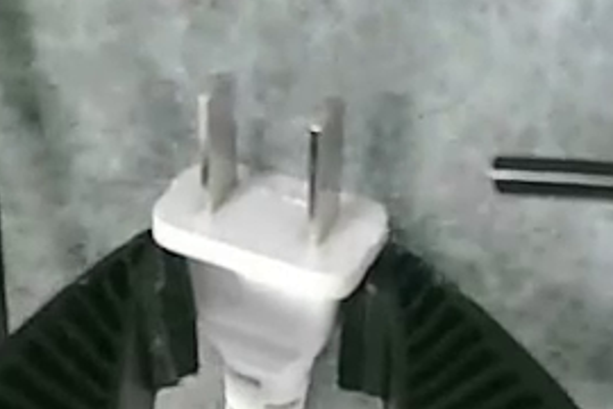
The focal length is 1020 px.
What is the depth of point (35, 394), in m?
0.09
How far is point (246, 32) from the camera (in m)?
0.11
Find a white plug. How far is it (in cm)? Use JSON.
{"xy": [278, 248], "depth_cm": 11.3}
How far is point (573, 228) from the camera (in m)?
0.11
